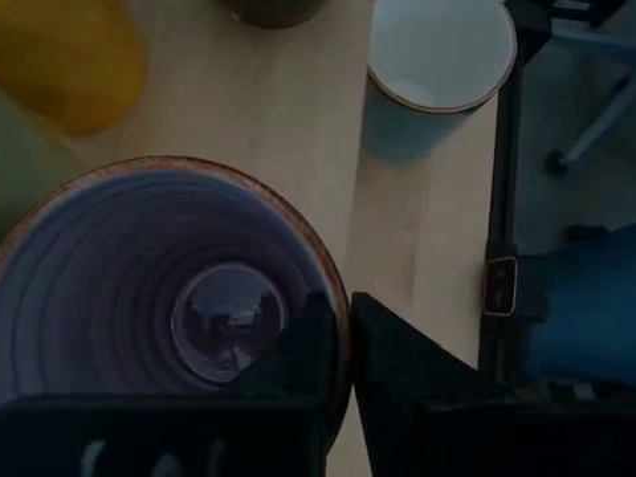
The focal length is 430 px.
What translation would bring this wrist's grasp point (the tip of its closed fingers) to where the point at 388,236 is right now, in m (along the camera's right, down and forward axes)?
(0.052, -0.022, 0.252)

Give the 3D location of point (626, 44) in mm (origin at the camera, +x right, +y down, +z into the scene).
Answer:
(839, -529, 1186)

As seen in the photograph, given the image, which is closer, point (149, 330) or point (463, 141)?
point (149, 330)

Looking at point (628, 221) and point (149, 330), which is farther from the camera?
point (628, 221)

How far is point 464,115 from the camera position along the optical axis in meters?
0.272

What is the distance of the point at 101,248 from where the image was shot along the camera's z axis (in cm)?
12.0

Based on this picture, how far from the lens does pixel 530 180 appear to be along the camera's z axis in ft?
4.175

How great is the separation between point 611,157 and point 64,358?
5.032 ft

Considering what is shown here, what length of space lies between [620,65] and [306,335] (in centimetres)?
167.4

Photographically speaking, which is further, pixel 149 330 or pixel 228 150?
pixel 228 150

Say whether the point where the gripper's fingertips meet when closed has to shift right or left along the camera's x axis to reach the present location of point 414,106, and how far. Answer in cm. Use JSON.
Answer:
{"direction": "right", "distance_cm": 5.0}

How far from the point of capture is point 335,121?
22.0 cm

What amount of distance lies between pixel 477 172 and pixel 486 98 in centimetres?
12.2

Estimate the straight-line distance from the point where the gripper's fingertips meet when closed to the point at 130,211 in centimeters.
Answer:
6.5

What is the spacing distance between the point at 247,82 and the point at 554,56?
145.4 cm

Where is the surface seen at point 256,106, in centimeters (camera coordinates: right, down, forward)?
(-3.2, -6.7, 21.9)

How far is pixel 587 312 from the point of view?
0.478 metres

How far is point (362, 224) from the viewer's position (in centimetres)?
36.3

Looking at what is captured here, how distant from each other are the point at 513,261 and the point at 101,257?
281 mm

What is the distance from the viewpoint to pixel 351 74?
0.224 metres

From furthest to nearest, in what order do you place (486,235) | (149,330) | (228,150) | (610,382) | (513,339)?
1. (610,382)
2. (486,235)
3. (513,339)
4. (228,150)
5. (149,330)

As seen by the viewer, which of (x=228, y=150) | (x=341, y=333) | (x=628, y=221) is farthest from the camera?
(x=628, y=221)

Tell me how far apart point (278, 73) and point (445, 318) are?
0.769 feet

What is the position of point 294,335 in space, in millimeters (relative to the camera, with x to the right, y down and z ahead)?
(-4, 18, 80)

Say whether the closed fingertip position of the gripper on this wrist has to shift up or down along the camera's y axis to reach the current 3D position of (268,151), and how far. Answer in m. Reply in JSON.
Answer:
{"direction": "up", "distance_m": 0.064}

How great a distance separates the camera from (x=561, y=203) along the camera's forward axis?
49.70 inches

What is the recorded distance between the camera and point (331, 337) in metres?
0.084
